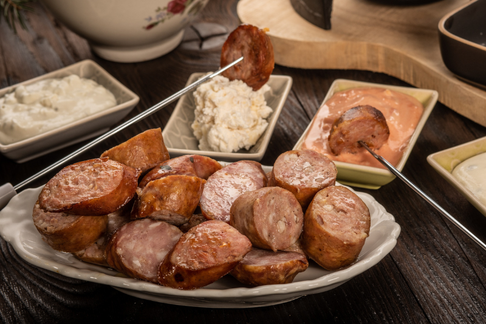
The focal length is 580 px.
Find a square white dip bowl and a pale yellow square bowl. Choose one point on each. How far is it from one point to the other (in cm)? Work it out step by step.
Square white dip bowl: at (185, 118), depth ≈ 50.6 cm
Pale yellow square bowl: at (373, 172), depth ≈ 41.7 cm
Difference in the image plane ≈ 15.3 cm
Depth difference = 50.6 − 41.7 = 8.9 cm
Straight-line distance = √(difference in the image plane² + depth difference²) = √(15.3² + 8.9²) = 17.7 cm
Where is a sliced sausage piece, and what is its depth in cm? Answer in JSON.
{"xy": [90, 188], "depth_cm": 34.0}
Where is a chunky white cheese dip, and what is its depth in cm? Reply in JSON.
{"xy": [229, 115], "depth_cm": 47.0}
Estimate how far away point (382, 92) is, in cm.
48.4
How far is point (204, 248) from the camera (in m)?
0.324
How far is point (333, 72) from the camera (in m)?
0.595
